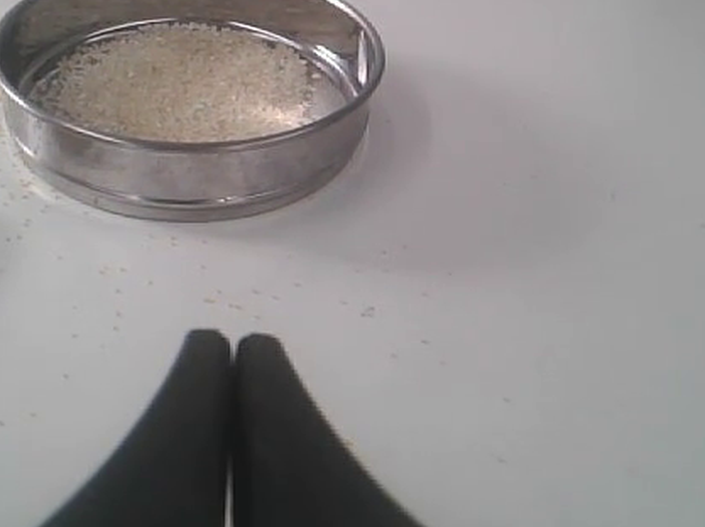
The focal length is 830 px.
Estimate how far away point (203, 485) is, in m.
0.08
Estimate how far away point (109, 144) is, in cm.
36.9
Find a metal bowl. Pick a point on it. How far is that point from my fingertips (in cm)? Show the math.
Where the fingertips would meet: pixel (229, 392), depth ≈ 12.0 cm
Metal bowl: pixel (124, 174), depth ≈ 37.9 cm
Forward = object depth - fingertip depth = 37.9 - 12.0 = 25.9 cm
Right of the fingertips ≈ -4.9 cm
Down from the fingertips ≈ -3.0 cm
Total distance = sqrt(forward^2 + right^2 + down^2) = sqrt(25.9^2 + (-4.9)^2 + (-3.0)^2) = 26.5 cm
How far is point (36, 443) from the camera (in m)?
0.29
